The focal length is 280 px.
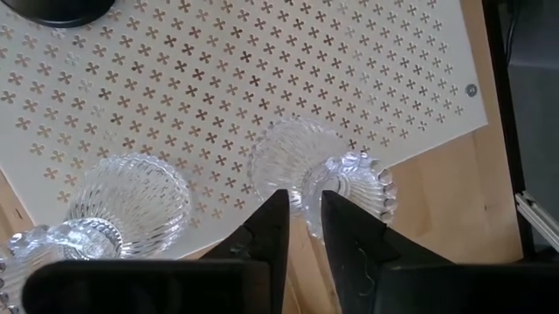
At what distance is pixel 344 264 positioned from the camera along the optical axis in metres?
0.079

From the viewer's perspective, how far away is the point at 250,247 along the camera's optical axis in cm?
6.4

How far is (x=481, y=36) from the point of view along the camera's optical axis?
0.380m

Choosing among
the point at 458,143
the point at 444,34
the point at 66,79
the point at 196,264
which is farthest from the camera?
the point at 458,143

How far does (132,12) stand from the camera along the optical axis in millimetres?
168

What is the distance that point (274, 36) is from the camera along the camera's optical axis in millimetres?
185

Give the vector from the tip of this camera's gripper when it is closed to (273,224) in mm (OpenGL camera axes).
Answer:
(-12, 2, 34)

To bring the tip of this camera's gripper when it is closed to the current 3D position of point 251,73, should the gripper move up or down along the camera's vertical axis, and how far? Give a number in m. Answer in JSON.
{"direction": "up", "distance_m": 0.075}

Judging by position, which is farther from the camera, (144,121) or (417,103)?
(417,103)

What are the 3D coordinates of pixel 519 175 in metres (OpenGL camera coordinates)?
(0.359, -0.025, -0.422)

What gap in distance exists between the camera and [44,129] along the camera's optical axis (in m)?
0.167

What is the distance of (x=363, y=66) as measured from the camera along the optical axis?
0.198m

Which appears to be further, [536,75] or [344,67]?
[536,75]

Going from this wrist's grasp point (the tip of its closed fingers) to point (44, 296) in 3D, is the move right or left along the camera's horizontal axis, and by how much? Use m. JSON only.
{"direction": "left", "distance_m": 0.040}

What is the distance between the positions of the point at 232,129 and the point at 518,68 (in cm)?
44.2

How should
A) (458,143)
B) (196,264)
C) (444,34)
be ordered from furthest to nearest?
(458,143) > (444,34) > (196,264)

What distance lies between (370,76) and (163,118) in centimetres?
14.3

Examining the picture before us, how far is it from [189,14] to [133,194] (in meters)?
0.117

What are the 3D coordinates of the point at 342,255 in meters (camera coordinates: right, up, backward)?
(0.017, -0.027, -0.080)

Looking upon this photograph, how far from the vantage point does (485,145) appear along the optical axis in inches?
15.93

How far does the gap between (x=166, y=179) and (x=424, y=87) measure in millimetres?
192

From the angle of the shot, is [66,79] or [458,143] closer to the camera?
[66,79]

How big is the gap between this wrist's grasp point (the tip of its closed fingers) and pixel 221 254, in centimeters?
5.3

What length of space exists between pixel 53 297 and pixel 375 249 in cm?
5.7

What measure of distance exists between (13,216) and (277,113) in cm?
33.3

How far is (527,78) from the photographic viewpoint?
15.98 inches

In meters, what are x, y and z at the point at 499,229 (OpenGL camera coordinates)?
(0.334, -0.108, -0.429)
